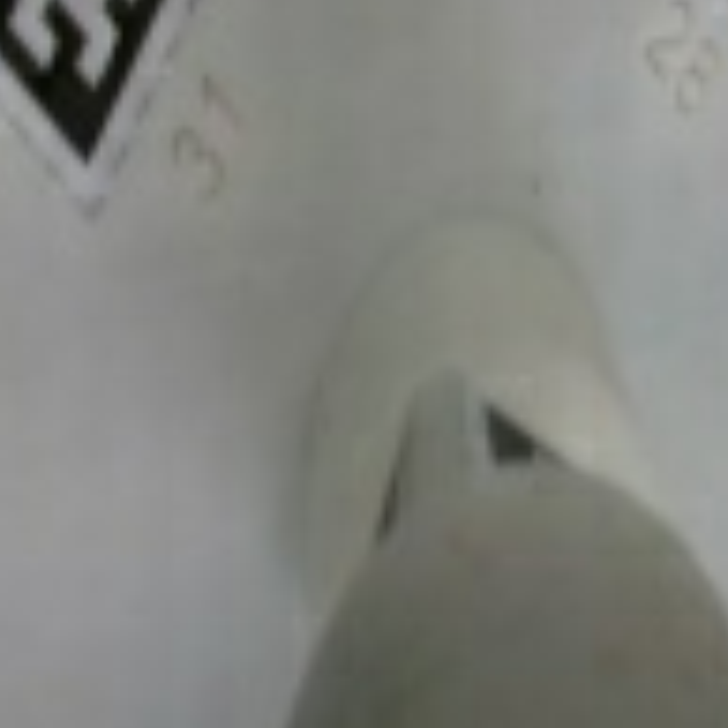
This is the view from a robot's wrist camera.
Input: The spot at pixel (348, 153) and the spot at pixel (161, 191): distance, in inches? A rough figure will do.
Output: 1 inch
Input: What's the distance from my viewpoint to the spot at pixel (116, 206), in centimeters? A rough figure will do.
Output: Roughly 15 centimeters from the viewpoint.
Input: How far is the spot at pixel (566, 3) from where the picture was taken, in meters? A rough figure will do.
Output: It's roughly 0.15 meters from the lens.
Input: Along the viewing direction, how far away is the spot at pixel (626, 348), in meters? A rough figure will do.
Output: Looks like 0.16 meters.
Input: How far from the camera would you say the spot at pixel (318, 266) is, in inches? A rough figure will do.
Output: Looks like 6 inches.
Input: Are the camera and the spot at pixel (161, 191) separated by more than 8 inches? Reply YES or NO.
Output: NO.
